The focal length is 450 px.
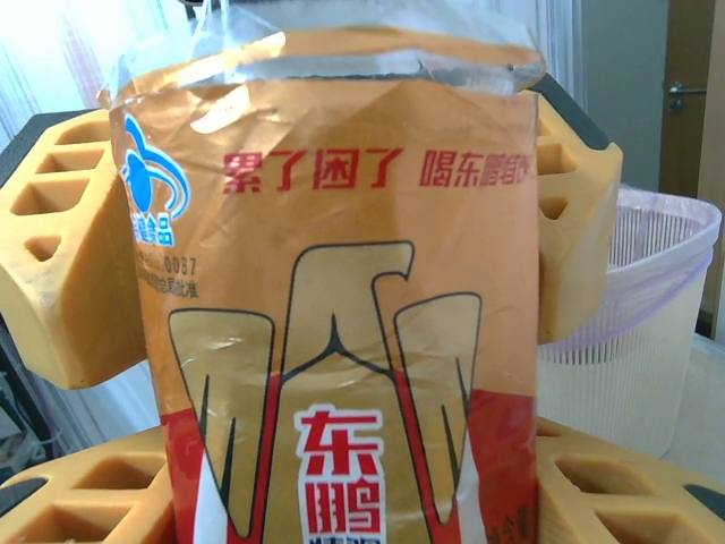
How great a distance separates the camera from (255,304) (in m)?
0.054

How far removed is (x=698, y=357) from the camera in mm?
689

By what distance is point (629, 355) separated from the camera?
0.427 m

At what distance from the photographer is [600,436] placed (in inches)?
18.46

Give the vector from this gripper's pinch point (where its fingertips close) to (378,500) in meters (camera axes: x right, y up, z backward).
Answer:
(0.002, 0.005, 0.038)

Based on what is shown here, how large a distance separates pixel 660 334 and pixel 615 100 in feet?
5.236

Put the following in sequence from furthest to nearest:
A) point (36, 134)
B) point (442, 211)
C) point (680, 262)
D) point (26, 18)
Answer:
point (26, 18)
point (680, 262)
point (36, 134)
point (442, 211)

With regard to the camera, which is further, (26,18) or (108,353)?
(26,18)

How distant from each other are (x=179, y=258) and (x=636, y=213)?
0.616 m

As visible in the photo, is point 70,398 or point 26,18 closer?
point 26,18

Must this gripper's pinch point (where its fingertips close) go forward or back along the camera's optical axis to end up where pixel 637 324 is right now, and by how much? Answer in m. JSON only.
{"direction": "forward", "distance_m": 0.319}

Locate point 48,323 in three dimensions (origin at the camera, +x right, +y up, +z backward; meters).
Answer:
(-0.042, -0.007, -0.060)

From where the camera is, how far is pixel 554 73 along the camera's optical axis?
2.590 feet

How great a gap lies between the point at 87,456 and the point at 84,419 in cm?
80.5

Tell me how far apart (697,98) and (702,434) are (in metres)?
1.570

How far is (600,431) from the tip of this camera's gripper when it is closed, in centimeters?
47.0

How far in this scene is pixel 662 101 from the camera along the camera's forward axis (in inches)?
67.96

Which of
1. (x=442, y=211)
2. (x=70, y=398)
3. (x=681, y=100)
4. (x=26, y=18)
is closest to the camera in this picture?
(x=442, y=211)

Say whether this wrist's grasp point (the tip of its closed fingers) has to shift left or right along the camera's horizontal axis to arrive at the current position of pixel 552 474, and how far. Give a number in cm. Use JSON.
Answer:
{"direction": "right", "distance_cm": 2.8}

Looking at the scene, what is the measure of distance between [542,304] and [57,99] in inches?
29.97

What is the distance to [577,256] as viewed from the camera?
0.223 ft

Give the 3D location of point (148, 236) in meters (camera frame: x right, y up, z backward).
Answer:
(-0.027, 0.004, -0.058)

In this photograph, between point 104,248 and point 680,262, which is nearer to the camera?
point 104,248

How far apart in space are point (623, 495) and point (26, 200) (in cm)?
10.6

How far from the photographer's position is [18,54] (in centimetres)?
59.9

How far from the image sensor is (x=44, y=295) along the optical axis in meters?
0.060

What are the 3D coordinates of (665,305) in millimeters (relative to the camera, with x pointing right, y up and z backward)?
(288, -34, -417)
